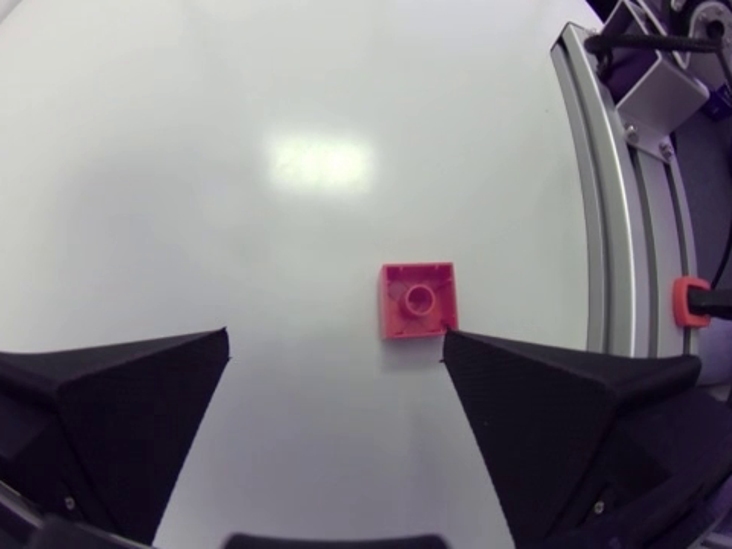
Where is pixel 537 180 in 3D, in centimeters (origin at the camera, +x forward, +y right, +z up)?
(19.0, 10.7, 5.6)

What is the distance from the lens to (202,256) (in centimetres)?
16.5

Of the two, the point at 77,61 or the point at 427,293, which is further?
the point at 77,61

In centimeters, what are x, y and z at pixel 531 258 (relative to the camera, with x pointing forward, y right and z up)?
(17.9, 9.3, 0.8)

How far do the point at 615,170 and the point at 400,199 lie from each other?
13.1 centimetres

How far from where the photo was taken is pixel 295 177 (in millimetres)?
178

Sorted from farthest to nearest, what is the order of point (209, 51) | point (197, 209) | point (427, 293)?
point (209, 51) > point (197, 209) > point (427, 293)

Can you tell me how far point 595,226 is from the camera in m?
0.176

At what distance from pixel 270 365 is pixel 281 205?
0.082m

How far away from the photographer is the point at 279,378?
0.512 ft

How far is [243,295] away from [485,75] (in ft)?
0.704

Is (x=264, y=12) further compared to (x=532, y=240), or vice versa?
(x=264, y=12)

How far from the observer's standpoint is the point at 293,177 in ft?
0.582

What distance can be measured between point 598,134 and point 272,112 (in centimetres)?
20.7

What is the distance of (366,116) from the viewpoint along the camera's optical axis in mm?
189

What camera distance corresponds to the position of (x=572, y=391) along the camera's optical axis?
52mm

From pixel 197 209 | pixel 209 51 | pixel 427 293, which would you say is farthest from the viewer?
pixel 209 51

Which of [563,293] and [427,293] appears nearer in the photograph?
[427,293]

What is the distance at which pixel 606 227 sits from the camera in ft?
0.558

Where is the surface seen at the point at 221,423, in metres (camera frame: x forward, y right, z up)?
(0.149, -0.069, -0.075)

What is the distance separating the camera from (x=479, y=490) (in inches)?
5.93

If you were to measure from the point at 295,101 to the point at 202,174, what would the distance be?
0.072m

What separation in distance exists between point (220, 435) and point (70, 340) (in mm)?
109
